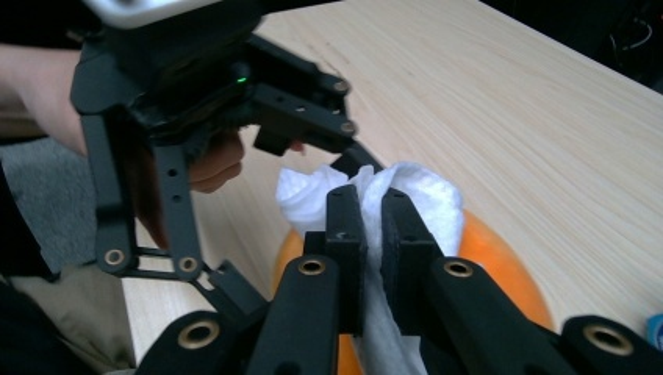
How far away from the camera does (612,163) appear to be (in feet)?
1.064

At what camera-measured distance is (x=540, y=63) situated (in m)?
0.446

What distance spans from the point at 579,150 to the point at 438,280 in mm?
356

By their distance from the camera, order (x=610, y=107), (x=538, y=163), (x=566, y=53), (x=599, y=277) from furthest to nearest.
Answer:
1. (x=566, y=53)
2. (x=610, y=107)
3. (x=538, y=163)
4. (x=599, y=277)

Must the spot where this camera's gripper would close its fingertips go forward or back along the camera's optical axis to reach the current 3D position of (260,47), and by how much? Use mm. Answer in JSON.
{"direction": "forward", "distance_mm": 49}

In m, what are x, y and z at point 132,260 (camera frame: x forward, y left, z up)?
(0.116, 0.068, -0.025)

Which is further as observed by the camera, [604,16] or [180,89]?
[604,16]

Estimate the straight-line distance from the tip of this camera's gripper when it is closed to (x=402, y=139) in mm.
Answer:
234

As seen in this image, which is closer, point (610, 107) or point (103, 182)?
point (103, 182)

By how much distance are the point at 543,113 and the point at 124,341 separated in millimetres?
465

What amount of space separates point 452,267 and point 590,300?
232 millimetres

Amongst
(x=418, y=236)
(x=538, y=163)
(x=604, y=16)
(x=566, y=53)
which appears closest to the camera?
(x=418, y=236)

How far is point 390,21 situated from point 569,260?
40.8 centimetres

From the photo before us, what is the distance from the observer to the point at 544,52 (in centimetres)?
46.6

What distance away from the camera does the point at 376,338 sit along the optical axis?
7.7 centimetres

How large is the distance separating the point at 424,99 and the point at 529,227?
179 mm

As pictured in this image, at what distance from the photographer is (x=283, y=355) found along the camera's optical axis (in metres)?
0.046

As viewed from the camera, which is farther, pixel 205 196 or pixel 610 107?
pixel 610 107

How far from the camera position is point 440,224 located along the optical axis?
107 mm

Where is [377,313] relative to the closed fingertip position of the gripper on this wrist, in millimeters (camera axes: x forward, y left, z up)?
(-33, -2, -23)

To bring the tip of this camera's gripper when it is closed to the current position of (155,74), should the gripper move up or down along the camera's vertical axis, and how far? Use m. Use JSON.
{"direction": "up", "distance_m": 0.044}

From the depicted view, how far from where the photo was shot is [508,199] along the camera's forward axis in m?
0.288

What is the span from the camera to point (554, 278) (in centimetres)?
24.2

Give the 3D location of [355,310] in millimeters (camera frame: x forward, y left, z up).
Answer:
(74, -5, -27)

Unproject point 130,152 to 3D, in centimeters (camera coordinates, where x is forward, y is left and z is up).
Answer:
(13.9, 8.3, 1.4)

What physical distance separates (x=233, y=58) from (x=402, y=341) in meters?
0.123

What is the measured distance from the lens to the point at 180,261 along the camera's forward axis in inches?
4.63
